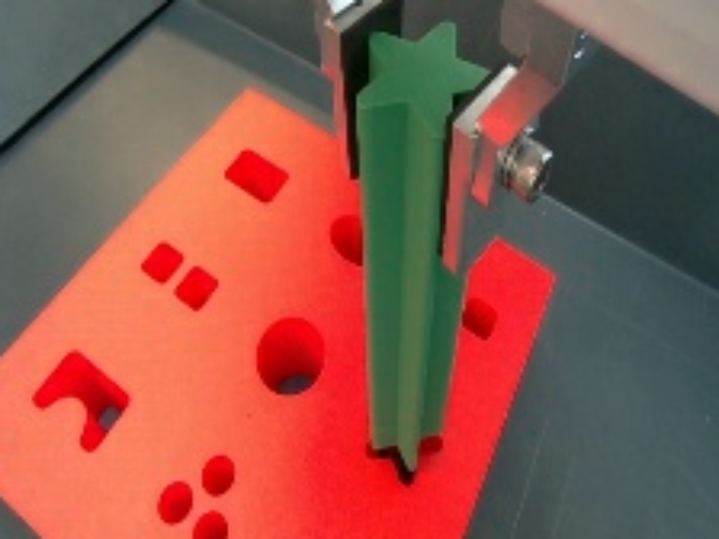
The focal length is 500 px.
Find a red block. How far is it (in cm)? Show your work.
Position in the image: (181, 425)
Edge pixels: (64, 291), (459, 537)
Apparent size = sqrt((459 - 64)^2 + (537 - 291)^2) = 465 px
Physical size ≈ 22.3 cm
Depth = focal length * physical size / apparent size = 500 * 22.3 / 465 = 24.0 cm
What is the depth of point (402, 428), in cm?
19.6
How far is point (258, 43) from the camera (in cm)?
44.6
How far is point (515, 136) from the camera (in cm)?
10.3
